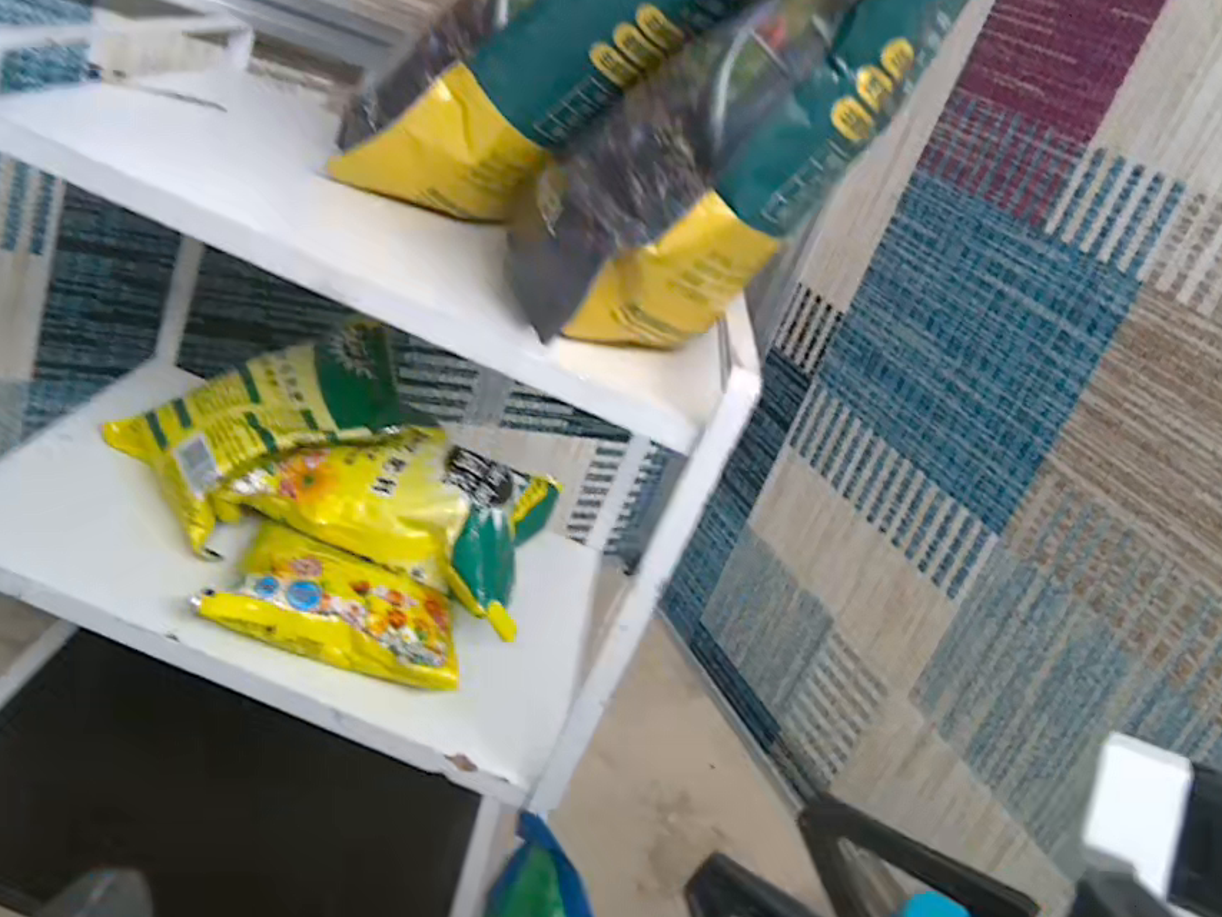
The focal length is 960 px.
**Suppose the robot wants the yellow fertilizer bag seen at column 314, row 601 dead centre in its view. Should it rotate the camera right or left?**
Left

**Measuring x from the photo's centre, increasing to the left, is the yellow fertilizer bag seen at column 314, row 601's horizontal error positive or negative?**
Positive

